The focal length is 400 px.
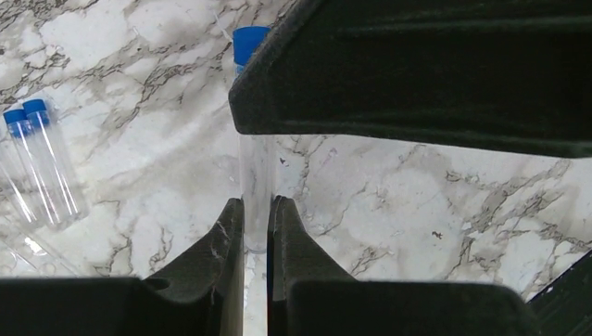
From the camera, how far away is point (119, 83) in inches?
10.73

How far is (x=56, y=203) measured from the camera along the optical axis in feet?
0.87

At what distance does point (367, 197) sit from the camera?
0.31m

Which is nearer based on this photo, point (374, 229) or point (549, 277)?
point (374, 229)

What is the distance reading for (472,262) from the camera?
12.85 inches

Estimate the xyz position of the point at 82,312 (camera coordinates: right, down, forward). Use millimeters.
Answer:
(-17, 12, 32)

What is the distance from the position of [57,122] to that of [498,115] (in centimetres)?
27.4

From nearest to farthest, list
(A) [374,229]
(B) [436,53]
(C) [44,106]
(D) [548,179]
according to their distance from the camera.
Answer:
(B) [436,53], (C) [44,106], (A) [374,229], (D) [548,179]

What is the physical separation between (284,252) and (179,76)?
0.724 feet

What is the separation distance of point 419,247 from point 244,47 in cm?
25.4

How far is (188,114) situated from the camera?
28.2cm

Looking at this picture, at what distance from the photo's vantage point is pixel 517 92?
0.08 m

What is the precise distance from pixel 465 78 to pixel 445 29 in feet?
0.04

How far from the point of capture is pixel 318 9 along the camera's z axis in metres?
0.08

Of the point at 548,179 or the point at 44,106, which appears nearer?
the point at 44,106

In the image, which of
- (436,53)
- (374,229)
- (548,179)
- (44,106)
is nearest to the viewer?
(436,53)

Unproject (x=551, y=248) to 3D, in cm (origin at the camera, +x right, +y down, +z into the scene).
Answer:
(21.2, 6.6, 34.0)

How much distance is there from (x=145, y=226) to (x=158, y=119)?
75 millimetres

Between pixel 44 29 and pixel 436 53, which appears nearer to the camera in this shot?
pixel 436 53

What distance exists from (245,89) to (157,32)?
21.4 centimetres

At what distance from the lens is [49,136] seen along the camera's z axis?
0.26m

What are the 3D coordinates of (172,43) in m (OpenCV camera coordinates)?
(-0.088, -0.089, 0.279)

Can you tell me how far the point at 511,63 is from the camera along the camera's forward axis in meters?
0.08
